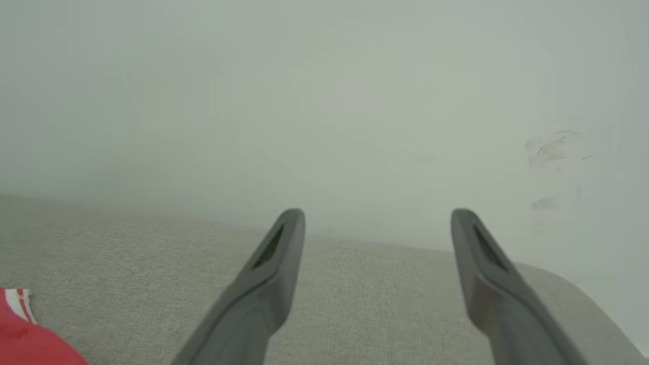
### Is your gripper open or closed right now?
It's open.

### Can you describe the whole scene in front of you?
Two grey gripper fingers reach up from the bottom of the view in front of a grey-beige, fabric-like surface. Behind it is a pale, plain wall with some faint scuff marks on the right. Part of something red with a white-striped edge shows at the lower left.

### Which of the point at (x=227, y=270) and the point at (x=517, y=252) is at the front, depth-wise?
The point at (x=227, y=270) is closer.

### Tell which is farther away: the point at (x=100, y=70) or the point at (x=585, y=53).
The point at (x=100, y=70) is further away.

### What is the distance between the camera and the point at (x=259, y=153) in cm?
58.8 centimeters from the camera.

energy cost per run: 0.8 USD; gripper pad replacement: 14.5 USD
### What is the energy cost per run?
0.8 USD

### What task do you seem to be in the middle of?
It isn't clear from this view, but it may involve the red fabric-like item at the left edge.

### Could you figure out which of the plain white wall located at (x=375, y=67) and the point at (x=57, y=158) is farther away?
The point at (x=57, y=158) is farther.

